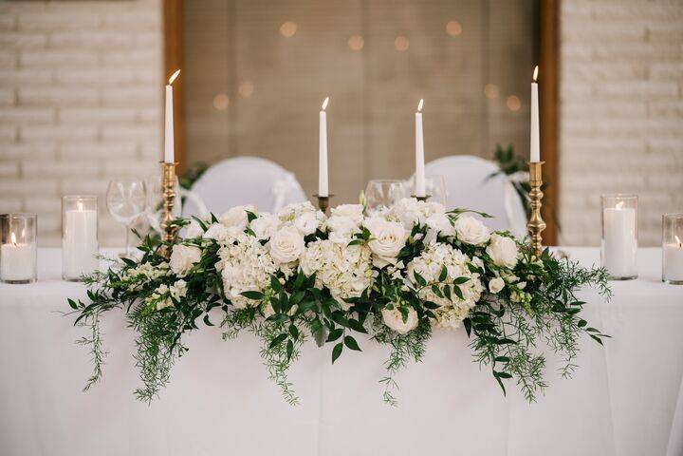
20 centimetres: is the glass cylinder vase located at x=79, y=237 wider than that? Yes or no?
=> No.
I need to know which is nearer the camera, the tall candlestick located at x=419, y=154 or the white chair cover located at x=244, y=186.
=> The tall candlestick.
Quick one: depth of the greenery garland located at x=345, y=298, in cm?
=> Approximately 217.1 centimetres.
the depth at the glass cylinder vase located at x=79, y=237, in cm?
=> Approximately 248.6 centimetres.
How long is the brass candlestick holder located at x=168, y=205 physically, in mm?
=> Approximately 212 millimetres.
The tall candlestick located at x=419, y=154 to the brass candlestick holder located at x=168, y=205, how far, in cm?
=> Approximately 57.9 centimetres.
